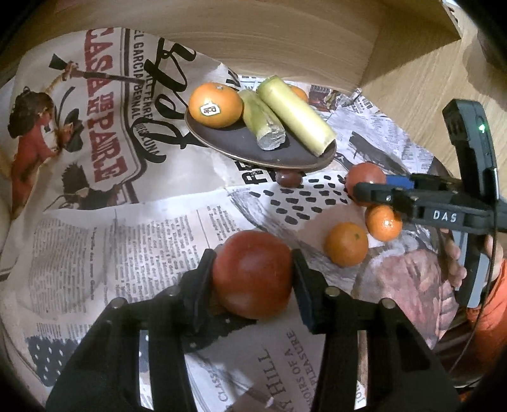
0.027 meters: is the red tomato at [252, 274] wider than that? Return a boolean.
True
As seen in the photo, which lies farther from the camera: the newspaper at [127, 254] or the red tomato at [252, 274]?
newspaper
